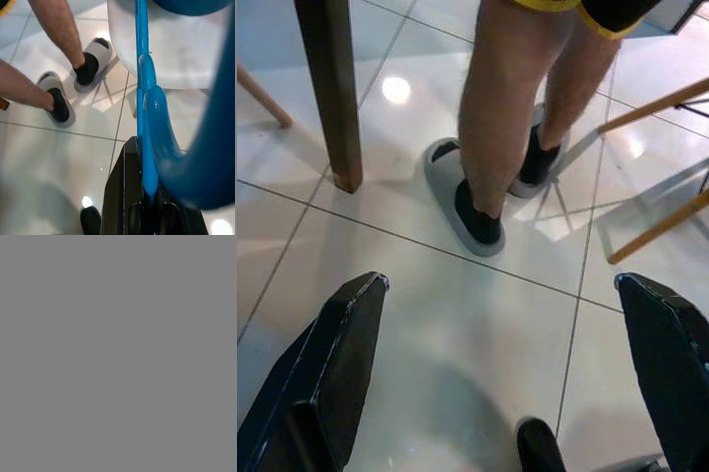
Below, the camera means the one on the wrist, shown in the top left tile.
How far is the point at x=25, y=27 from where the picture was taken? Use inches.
About 40.7 in from the camera.
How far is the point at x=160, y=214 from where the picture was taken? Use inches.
About 2.6 in from the camera.
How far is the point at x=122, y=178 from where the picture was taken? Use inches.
About 2.8 in from the camera.
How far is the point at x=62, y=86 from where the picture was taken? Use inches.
About 34.6 in from the camera.
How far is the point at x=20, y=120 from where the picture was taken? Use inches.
About 34.3 in from the camera.
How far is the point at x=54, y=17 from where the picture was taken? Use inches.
About 22.1 in from the camera.
